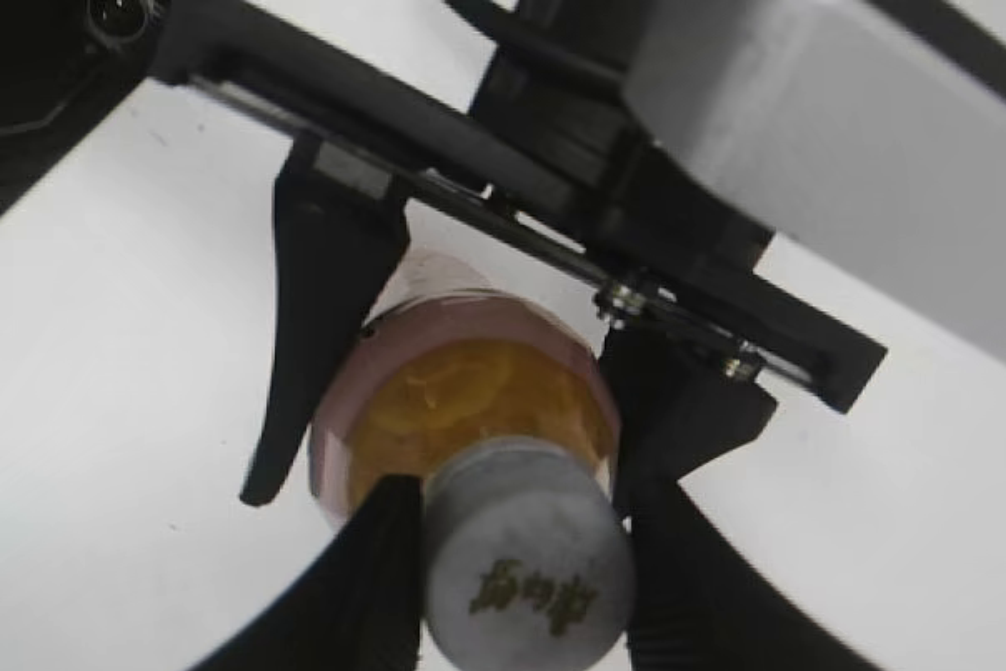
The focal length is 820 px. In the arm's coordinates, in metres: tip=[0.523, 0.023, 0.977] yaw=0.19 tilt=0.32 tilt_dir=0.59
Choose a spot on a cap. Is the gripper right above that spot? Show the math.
Cap: pixel (528, 583)
Going straight down, the gripper lands at: (529, 540)
Gap right in the image ≈ -0.004 m
Gap up in the image ≈ 0.002 m
Image right, in the arm's axes = (cos(yaw), sin(yaw)) = (cos(0.19), sin(0.19)) = (0.982, 0.189)
Image up, in the arm's axes = (-sin(yaw), cos(yaw)) = (-0.189, 0.982)
Move = gap right × image right + gap up × image up = -0.004 × (0.982, 0.189) + 0.002 × (-0.189, 0.982) = (-0.004, 0.001) m
New position = tip + move = (0.523, 0.023) + (-0.004, 0.001) = (0.519, 0.024) m
Distance to move = √((-0.004)² + 0.001²) = 0.004 m
Lined up (within 0.02 m)? 0.004 < 0.02, so yes
